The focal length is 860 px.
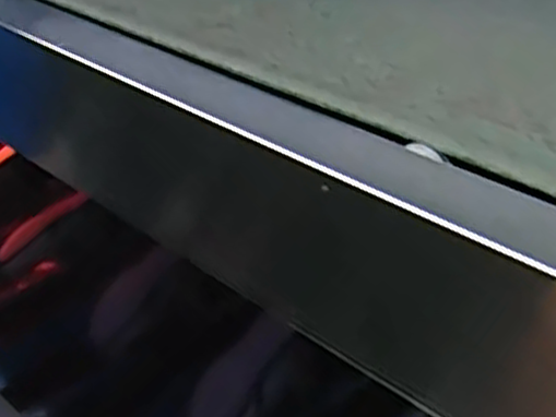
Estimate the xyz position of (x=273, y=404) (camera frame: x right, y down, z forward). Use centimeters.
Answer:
(-0.5, 19.1, 84.9)

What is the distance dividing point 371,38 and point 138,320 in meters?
0.56

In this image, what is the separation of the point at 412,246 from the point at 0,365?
530mm

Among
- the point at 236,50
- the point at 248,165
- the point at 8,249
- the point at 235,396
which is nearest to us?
the point at 236,50

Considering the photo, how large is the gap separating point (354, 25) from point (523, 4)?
0.386 ft

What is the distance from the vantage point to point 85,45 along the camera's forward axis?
48.9 centimetres

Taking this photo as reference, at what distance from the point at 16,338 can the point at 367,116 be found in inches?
27.92

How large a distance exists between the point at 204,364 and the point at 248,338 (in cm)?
5.3

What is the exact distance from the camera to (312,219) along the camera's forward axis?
0.64 m

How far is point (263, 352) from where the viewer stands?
33.83 inches

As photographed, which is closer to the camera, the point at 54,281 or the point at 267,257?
the point at 267,257

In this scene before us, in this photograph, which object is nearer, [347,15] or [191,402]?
[347,15]

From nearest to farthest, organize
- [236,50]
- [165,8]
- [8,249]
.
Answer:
[236,50] → [165,8] → [8,249]

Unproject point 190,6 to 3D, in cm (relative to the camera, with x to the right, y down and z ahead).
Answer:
(-5.9, -13.8, 57.3)

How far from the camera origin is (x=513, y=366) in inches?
28.70

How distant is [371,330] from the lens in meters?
0.71

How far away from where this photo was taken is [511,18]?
0.54 metres

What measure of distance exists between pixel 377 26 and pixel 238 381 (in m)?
0.45

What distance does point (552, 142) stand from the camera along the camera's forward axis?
1.283ft

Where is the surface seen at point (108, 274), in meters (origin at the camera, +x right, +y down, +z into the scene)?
(-0.209, 0.081, 1.053)

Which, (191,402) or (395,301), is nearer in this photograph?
(395,301)

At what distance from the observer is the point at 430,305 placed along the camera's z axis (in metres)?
0.71

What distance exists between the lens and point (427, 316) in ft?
2.34
